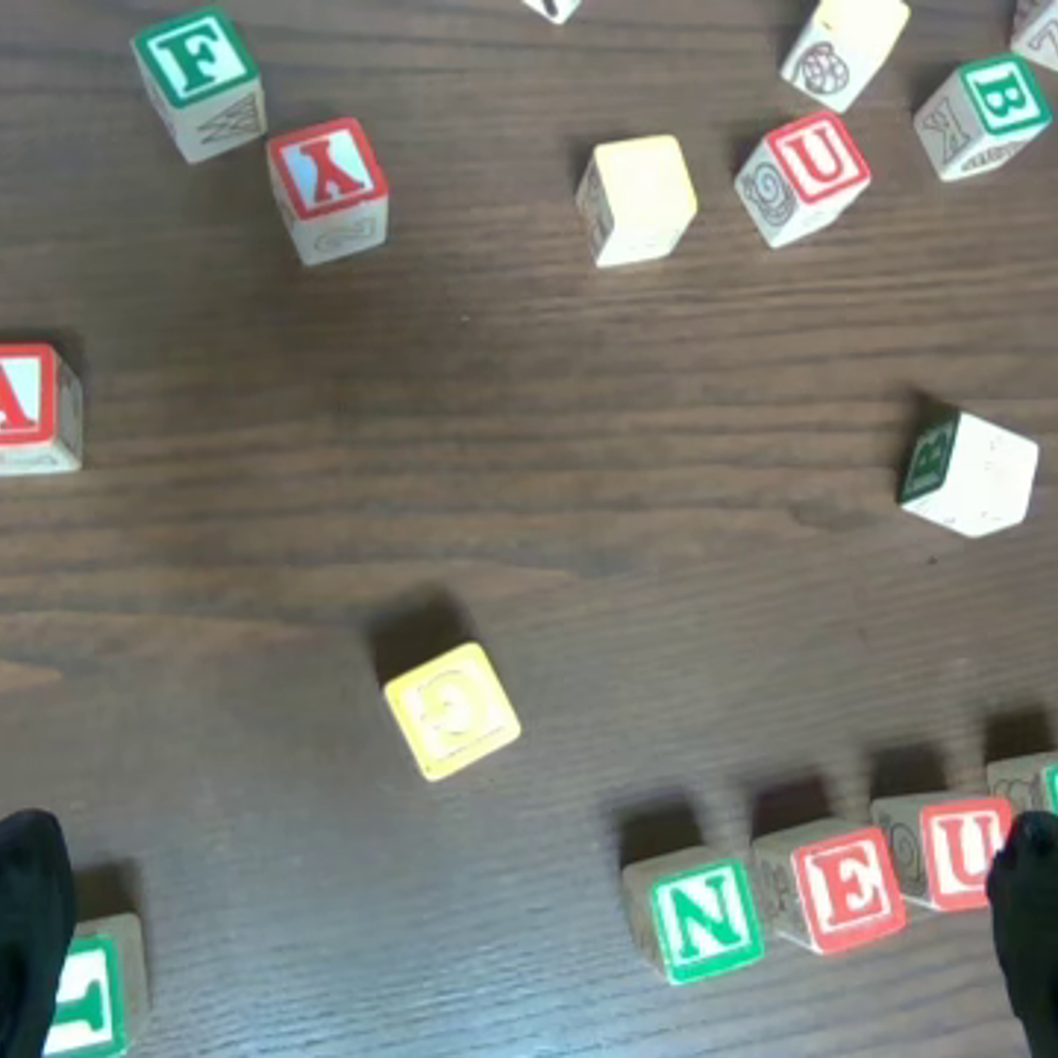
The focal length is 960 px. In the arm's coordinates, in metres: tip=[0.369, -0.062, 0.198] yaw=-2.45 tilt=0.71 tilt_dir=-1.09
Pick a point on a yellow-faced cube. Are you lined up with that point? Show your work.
Yellow-faced cube: at (448, 703)
Spot straight below the gripper: (398, 796)
Offset right in the picture ≈ 0.010 m
Offset up in the picture ≈ 0.027 m
Picture right, in the arm's axes = (cos(yaw), sin(yaw)) = (cos(-2.45), sin(-2.45)) = (-0.770, -0.638)
Picture up, in the arm's axes = (-sin(yaw), cos(yaw)) = (0.638, -0.770)
Move = offset right * picture right + offset up * picture up = 0.010 * (-0.770, -0.638) + 0.027 * (0.638, -0.770) = (0.010, -0.027) m
Target = tip + move = (0.369, -0.062) + (0.010, -0.027) = (0.379, -0.089) m
Length of the move = sqrt(0.010^2 + (-0.027)^2) = 0.029 m
Lined up (within 0.02 m)? 0.029 >= 0.02, so no
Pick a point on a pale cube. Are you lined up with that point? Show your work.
Pale cube: at (800, 180)
Spot straight below the gripper: (398, 796)
Offset right in the picture ≈ 0.126 m
Offset up in the picture ≈ 0.205 m
Picture right, in the arm's axes = (cos(yaw), sin(yaw)) = (cos(-2.45), sin(-2.45)) = (-0.770, -0.638)
Picture up, in the arm's axes = (-sin(yaw), cos(yaw)) = (0.638, -0.770)
Move = offset right * picture right + offset up * picture up = 0.126 * (-0.770, -0.638) + 0.205 * (0.638, -0.770) = (0.034, -0.238) m
Target = tip + move = (0.369, -0.062) + (0.034, -0.238) = (0.403, -0.300) m
Length of the move = sqrt(0.034^2 + (-0.238)^2) = 0.240 m
Lined up (within 0.02 m)? 0.240 >= 0.02, so no
